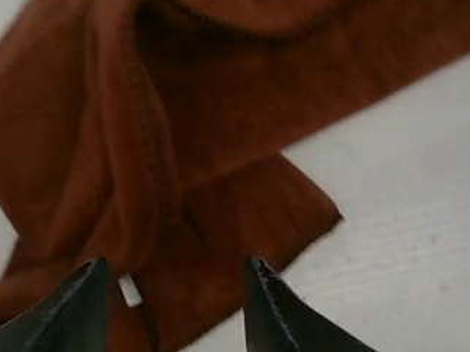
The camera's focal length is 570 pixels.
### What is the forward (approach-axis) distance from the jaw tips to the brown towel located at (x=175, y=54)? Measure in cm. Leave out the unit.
12.4

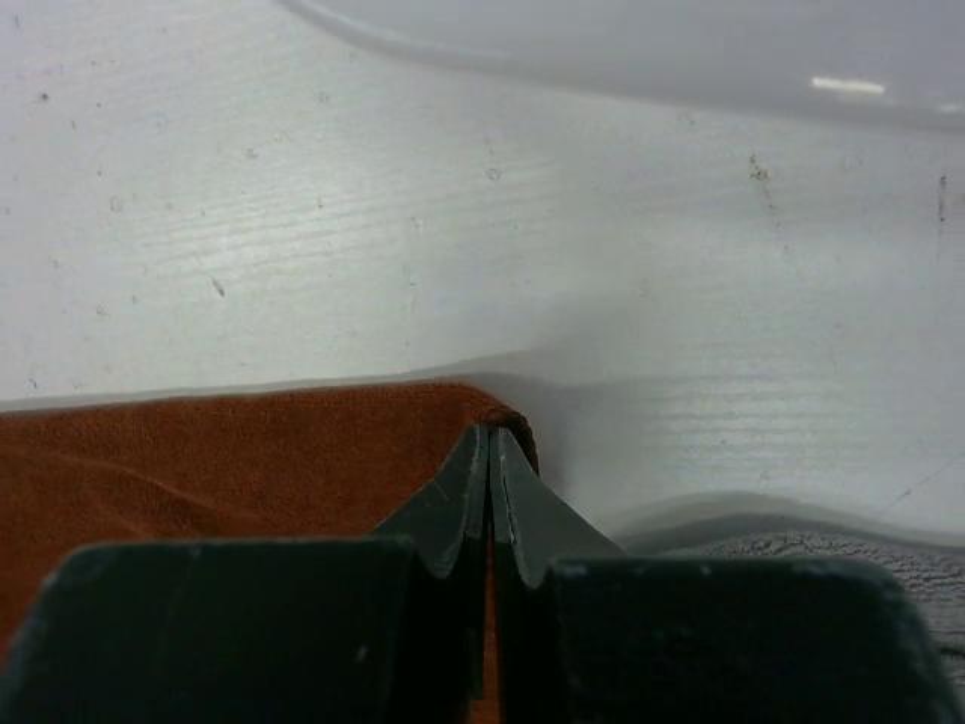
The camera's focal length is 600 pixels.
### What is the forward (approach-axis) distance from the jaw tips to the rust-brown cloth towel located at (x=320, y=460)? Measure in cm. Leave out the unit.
1.4

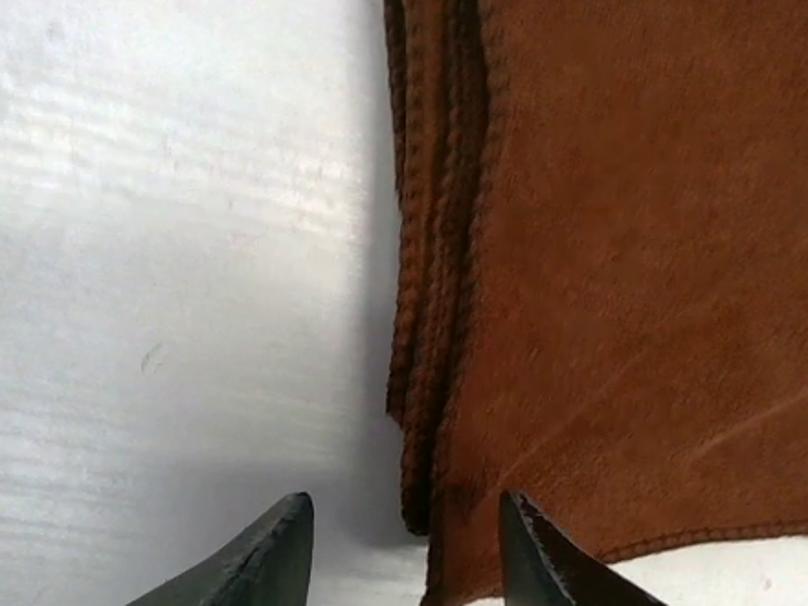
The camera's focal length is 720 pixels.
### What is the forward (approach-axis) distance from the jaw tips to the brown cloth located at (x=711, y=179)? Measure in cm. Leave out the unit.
8.8

